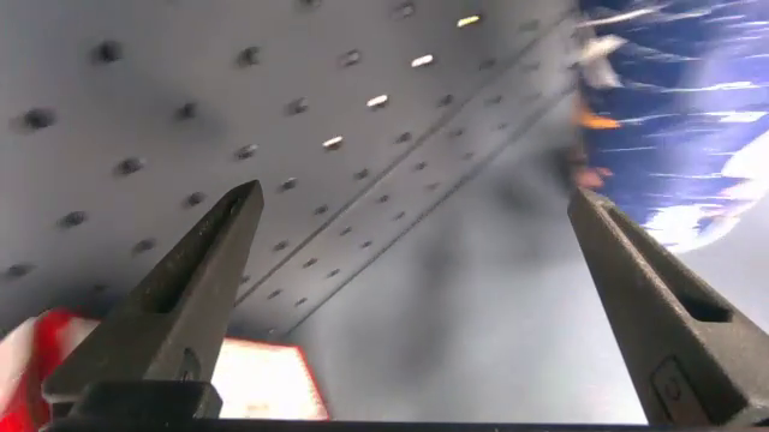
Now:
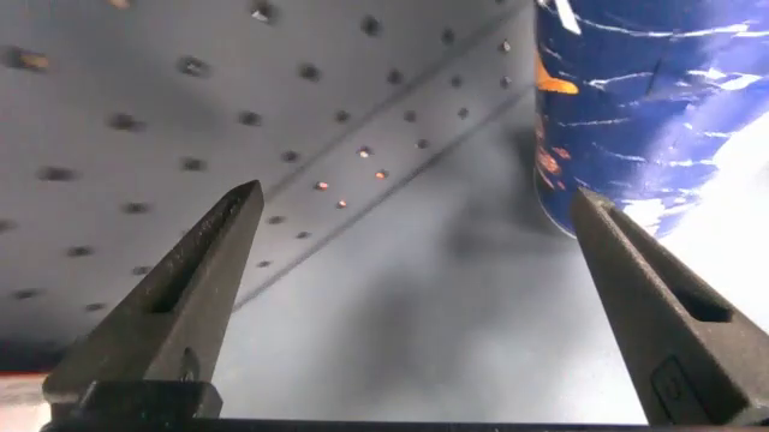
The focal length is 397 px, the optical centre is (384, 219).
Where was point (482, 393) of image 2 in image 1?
[585, 336]
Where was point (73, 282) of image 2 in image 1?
hidden
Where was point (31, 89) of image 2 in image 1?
[246, 81]
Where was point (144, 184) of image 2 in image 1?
[298, 163]
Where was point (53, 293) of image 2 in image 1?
hidden
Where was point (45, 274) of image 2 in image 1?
hidden
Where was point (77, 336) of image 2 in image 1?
hidden
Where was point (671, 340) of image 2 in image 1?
on the gripper
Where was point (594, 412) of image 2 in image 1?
hidden
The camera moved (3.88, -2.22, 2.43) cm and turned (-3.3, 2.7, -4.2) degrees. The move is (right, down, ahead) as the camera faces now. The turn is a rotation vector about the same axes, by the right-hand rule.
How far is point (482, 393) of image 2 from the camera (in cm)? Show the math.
In image 1: (585, 336)
Lens distortion: small
Corrected for the turn = (585, 336) rotated by (3.3, -2.7, 4.2) degrees = (551, 322)
Parallax in y = 322 - 393 = -71 px
Pixels from centre = 322 - 219 = 103 px
Depth = (focal length · move down - pixels from centre · move ahead) / parallax = (397 · (-2.22) - 103 · 2.43) / (-71) = (-881.34 - 250.29) / (-71) = -1131.63 / (-71) = 15.9 cm
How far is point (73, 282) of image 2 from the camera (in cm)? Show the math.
In image 1: hidden, so can't triangulate
Depth ≈ 14.3 cm
